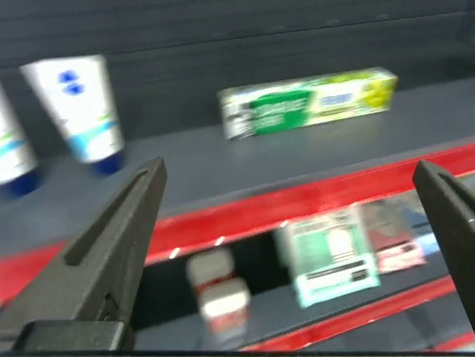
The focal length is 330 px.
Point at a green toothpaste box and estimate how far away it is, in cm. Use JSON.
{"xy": [282, 105], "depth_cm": 41.1}
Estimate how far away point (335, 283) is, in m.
0.693
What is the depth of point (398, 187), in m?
0.397
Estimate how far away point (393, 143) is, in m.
0.402
